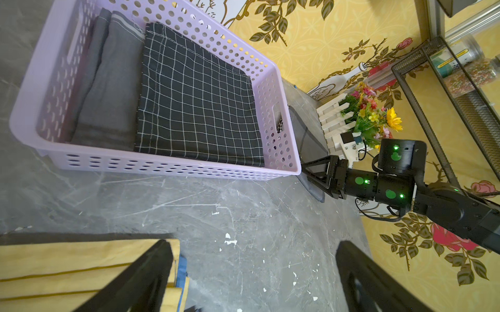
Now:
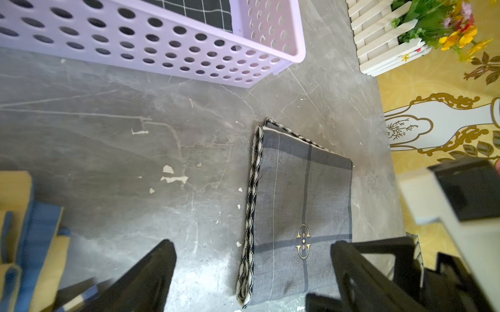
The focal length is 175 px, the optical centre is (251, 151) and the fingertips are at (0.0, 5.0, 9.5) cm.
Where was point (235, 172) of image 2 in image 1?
[261, 237]
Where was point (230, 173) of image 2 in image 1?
[258, 237]
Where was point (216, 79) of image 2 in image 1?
[250, 178]
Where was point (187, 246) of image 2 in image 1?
[237, 288]
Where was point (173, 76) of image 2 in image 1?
[229, 179]
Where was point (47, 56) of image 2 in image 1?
[181, 176]
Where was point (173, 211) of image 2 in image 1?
[230, 263]
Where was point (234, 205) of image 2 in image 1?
[261, 260]
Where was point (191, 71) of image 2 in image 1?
[241, 177]
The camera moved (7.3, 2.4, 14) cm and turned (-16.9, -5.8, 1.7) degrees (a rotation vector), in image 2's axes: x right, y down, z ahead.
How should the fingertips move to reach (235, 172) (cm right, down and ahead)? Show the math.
In image 1: (261, 237)
Lens distortion: small
Without the rotation = (261, 237) rotated by (16.9, 5.8, -1.7) degrees = (279, 180)
Shift in x = 279 - 235 = 44 px
Pixels from centre = 279 - 251 = 28 px
Depth = (focal length * move right - pixels from centre * move ahead) / shift = (175 * 7.3 - 28 * 14) / 44 = (1277.5 - 392) / 44 = 885.5 / 44 = 20.1 cm
Right of the camera = (x - centre x) * depth / focal length = (235 - 251) * 20.1 / 175 = -1.8 cm
Down from the camera = (y - centre y) * depth / focal length = (172 - 151) * 20.1 / 175 = 2.4 cm
From the fingertips = (right, down, depth) - fingertips = (-1.8, 2.4, 20.1) - (0.0, 5.0, 9.5) = (-1.8, -2.6, 10.6) cm
Between the fingers? no
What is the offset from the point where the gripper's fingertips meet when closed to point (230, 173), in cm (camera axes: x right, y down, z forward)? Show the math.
In image 1: (258, 237)
Lens distortion: small
Without the rotation = (258, 237) rotated by (16.9, 5.8, -1.7) degrees = (276, 180)
Shift in x = 276 - 230 = 46 px
Pixels from centre = 276 - 251 = 25 px
Depth = (focal length * move right - pixels from centre * move ahead) / shift = (175 * 7.3 - 25 * 14) / 46 = (1277.5 - 350) / 46 = 927.5 / 46 = 20.2 cm
Right of the camera ~ -2.4 cm
Down from the camera ~ 2.3 cm
From the fingertips = (right, down, depth) - fingertips = (-2.4, 2.3, 20.2) - (0.0, 5.0, 9.5) = (-2.4, -2.7, 10.7) cm
Between the fingers? no
